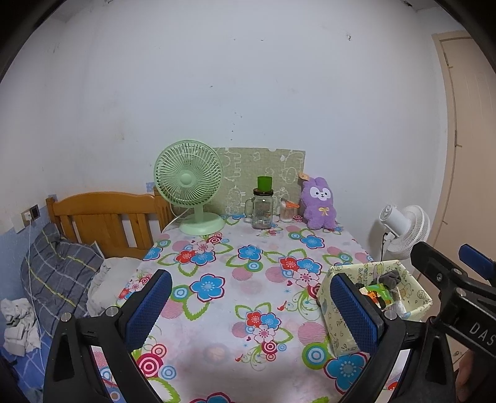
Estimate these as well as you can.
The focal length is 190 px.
Q1. How far into the scene is the purple plush rabbit seen at (x=319, y=205), counting from the camera, in centimetres? Format: JSON
A1. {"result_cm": 69.8}

Q2. Next, the distance between the purple plush rabbit seen at (x=319, y=205) and the wooden bed seen at (x=102, y=217). (Unit: centimetres) Format: JSON
A2. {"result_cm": 102.0}

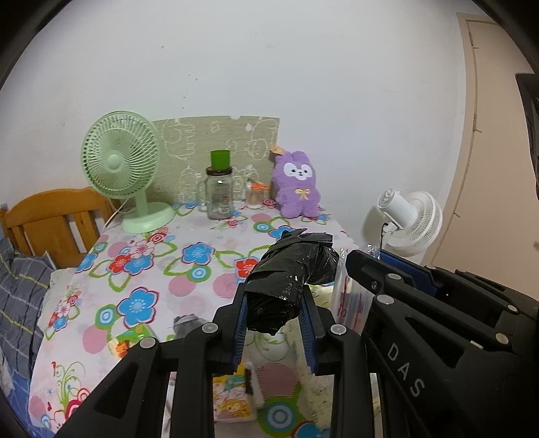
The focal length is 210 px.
Q3. How far into the scene is the small jar seen at (x=255, y=195), counting from the camera, in centimetres? Format: JSON
A3. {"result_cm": 61.9}

Q4. Next, the distance between the green fan seen at (x=124, y=168) and the purple plush rabbit seen at (x=296, y=184). (Unit: centimetres) Format: JSON
A4. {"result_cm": 45.8}

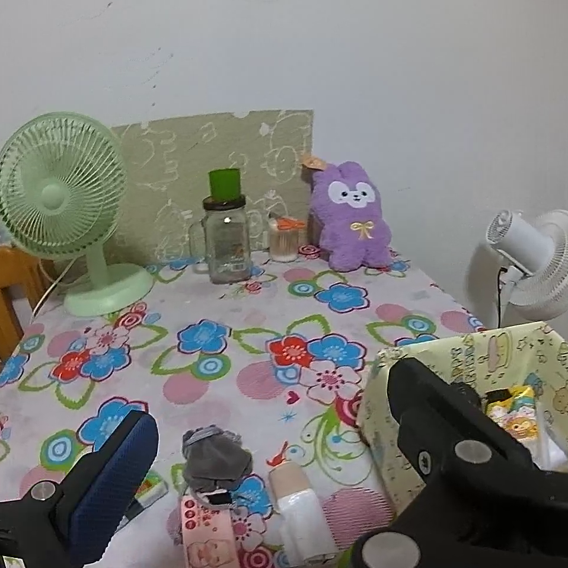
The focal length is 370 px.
Q5. How far into the scene is the grey sock seen at (x=214, y=458), counting from the camera, in centimetres? Format: JSON
A5. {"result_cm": 27.0}

Q6. Next, the distance between the grey sock seen at (x=214, y=458) and the small jar seen at (x=286, y=242). (Unit: centimetres) Format: JSON
A6. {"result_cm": 46.9}

